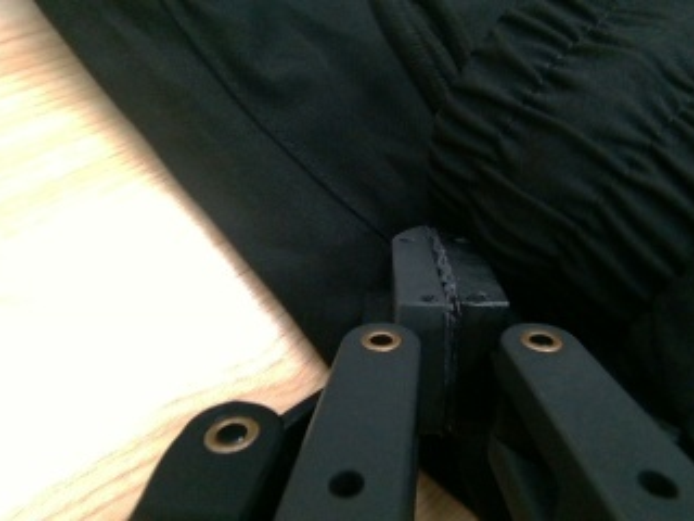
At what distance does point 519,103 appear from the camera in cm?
8.2

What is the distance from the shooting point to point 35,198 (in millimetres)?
100

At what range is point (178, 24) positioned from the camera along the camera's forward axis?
9.9 centimetres

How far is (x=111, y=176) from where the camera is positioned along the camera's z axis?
106 mm

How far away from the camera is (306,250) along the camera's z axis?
95mm

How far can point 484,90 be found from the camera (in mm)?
86

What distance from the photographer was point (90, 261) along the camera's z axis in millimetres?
99

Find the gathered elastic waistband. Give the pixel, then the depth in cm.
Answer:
(619,140), 7.5 cm

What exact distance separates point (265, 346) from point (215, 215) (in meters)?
0.029

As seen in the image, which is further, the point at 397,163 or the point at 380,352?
the point at 397,163

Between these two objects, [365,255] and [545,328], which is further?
[365,255]

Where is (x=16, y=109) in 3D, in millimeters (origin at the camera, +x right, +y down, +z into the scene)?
(-70, -32, 105)

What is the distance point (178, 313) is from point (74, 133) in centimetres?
4.6

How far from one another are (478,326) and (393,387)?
0.077ft

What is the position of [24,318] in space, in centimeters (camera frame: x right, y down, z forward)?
(-6.0, 1.1, 9.2)

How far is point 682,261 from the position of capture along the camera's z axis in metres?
0.073

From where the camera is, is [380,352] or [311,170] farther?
[311,170]

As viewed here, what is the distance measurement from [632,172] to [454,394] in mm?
48
